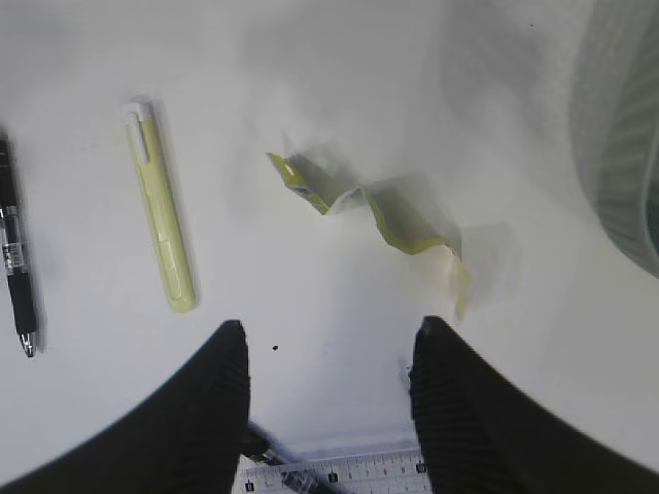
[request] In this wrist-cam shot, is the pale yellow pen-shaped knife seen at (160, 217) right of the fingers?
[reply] nope
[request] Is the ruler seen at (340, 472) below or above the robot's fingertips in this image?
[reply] below
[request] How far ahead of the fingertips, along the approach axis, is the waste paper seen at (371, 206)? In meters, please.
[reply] roughly 0.16 meters
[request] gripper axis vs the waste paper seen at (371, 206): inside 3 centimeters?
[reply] nope
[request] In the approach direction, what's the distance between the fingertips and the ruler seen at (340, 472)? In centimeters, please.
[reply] roughly 10 centimeters
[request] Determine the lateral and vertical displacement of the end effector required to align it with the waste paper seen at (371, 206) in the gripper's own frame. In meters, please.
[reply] 0.03 meters right, 0.03 meters down
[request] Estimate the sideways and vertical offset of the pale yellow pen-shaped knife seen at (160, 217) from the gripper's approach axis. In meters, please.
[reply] 0.10 meters left, 0.05 meters down
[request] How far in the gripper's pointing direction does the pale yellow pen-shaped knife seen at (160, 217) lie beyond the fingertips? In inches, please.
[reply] roughly 7 inches
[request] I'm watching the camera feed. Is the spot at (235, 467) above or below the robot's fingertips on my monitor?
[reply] below
